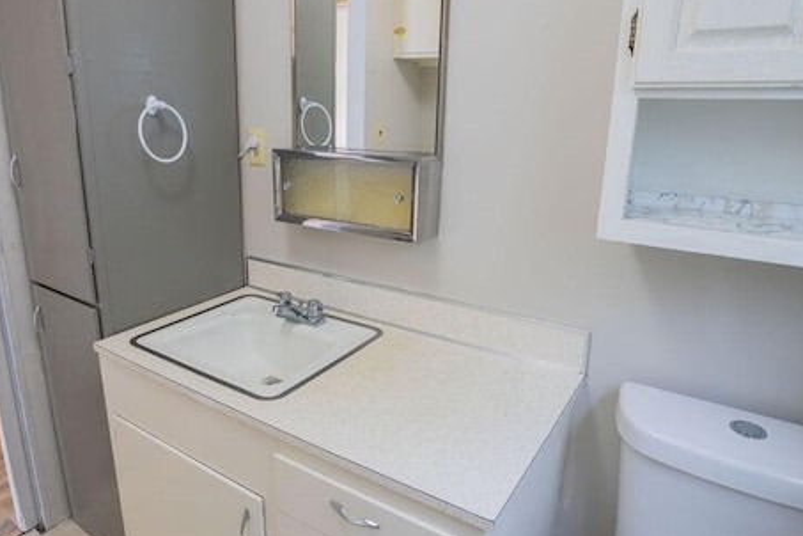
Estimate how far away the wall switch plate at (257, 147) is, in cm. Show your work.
Edge pixels: (258, 127), (255, 166)
Physical size ≈ 13.0 cm
Apparent size = √((258 − 255)² + (166 − 127)²) = 39 px
Focal length ≈ 520 px
Depth = focal length × physical size / apparent size = 520 × 13.0 / 39 = 173.3 cm
